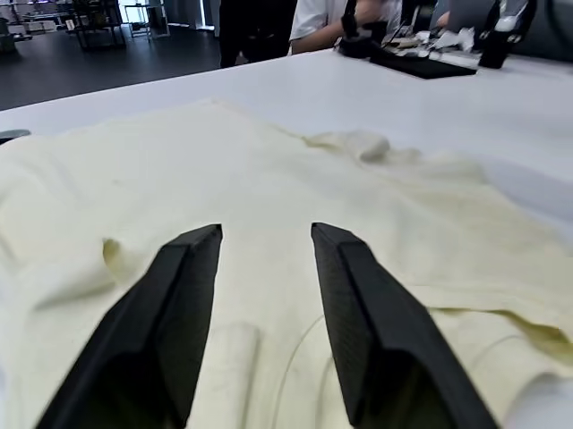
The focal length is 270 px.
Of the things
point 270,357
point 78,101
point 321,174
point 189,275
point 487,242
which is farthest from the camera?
point 78,101

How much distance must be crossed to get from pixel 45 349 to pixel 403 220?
0.829 ft

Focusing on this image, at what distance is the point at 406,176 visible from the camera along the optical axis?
0.934ft

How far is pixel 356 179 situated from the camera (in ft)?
0.924

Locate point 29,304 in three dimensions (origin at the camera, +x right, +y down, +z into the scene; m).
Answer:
(-0.154, 0.046, 0.162)

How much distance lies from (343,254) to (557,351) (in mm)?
161

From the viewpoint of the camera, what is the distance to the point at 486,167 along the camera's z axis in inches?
11.85

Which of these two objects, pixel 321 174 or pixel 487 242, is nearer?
pixel 487 242

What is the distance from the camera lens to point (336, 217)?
23.4 centimetres

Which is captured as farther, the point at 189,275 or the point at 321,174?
the point at 321,174

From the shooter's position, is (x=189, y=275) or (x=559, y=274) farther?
(x=559, y=274)

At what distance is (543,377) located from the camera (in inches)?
5.09

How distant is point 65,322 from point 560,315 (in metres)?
0.283

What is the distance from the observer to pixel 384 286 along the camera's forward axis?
0.063 meters

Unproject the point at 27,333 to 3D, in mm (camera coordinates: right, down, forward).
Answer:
(-142, 59, 147)

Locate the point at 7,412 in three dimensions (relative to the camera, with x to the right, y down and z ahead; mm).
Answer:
(-125, 83, 117)

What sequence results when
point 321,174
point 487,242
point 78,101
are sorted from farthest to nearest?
point 78,101
point 321,174
point 487,242

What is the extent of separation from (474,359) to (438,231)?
0.107m

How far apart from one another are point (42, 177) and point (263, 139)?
0.836 ft

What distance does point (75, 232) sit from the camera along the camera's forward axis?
21.6cm

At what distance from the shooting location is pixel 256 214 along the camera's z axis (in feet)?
0.788

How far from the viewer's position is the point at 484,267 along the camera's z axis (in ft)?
0.621

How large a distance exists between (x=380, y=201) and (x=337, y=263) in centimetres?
19.8
